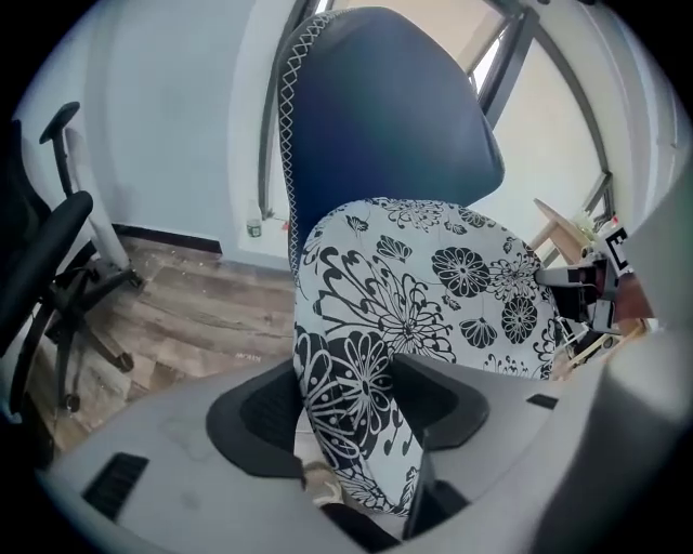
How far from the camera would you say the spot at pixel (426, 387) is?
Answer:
~0.060 m.
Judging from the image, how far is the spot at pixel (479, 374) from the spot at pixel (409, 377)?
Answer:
~0.032 m.
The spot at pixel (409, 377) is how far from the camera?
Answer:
~0.069 m.
